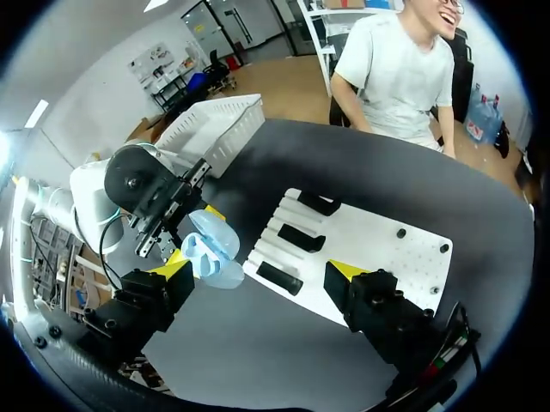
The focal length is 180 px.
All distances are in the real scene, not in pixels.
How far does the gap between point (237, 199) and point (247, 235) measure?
3.25 inches

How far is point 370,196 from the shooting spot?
254mm

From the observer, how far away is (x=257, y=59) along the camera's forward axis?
11.081ft

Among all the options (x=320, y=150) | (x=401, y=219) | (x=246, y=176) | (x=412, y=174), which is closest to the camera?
(x=401, y=219)

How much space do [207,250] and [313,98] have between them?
2112 mm

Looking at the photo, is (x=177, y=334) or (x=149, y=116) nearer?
(x=177, y=334)

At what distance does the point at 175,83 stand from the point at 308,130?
3.927m

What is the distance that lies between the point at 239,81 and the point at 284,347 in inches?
150.04

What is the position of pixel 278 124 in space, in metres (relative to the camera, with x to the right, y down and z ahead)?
(0.036, -0.196, 0.439)

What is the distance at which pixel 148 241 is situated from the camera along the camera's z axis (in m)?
0.169

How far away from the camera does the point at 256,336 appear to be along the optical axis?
208mm

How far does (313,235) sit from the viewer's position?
25.4 cm

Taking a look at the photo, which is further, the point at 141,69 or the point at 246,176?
the point at 141,69

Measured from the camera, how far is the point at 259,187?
1.146 ft

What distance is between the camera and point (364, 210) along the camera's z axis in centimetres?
24.0

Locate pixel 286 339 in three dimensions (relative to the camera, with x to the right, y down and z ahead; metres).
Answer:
(0.029, 0.189, 0.192)

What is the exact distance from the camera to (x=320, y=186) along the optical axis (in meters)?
0.300

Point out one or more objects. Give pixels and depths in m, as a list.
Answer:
- case (212, 249): 0.117 m
